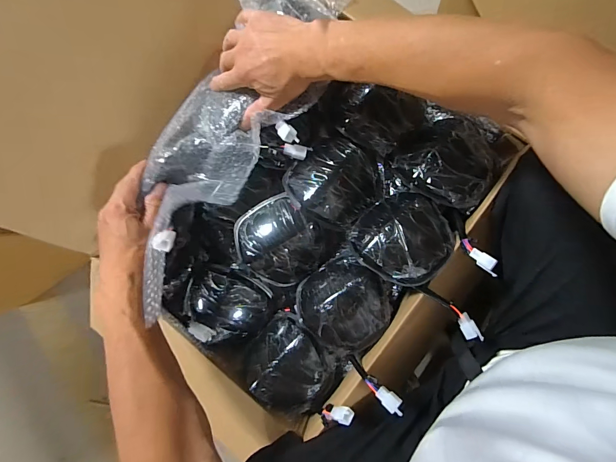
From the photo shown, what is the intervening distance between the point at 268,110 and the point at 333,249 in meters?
0.224

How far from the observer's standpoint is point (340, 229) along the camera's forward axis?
0.504 meters

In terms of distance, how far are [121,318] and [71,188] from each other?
0.227 metres

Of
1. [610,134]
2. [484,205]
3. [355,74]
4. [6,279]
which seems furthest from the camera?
[6,279]

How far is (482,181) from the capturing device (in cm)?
43.5

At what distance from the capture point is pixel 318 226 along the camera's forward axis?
0.500 meters

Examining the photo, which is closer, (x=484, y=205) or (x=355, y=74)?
(x=355, y=74)

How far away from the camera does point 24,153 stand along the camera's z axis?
0.470m

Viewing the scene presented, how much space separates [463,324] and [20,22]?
621mm

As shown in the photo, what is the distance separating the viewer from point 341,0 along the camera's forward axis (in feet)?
1.568

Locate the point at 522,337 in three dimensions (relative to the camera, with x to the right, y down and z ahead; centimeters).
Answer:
(29.7, 14.7, 45.8)

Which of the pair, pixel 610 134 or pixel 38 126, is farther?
pixel 38 126

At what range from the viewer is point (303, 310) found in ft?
1.618

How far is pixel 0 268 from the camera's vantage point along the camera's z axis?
4.200 ft

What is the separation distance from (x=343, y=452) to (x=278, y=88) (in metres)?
0.477

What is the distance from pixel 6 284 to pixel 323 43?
1476 millimetres

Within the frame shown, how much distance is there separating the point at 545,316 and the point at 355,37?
40.2 cm

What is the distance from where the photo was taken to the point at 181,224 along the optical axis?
21.67 inches

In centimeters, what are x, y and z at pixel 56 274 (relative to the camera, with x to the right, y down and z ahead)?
(-95.0, 16.6, 142.2)

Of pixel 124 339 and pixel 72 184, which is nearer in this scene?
pixel 124 339

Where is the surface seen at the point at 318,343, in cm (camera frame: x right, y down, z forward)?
(1.7, 16.2, 50.0)

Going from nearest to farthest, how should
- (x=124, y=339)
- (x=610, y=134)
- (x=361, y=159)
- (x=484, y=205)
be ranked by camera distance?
(x=610, y=134)
(x=124, y=339)
(x=484, y=205)
(x=361, y=159)

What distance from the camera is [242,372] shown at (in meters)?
0.529
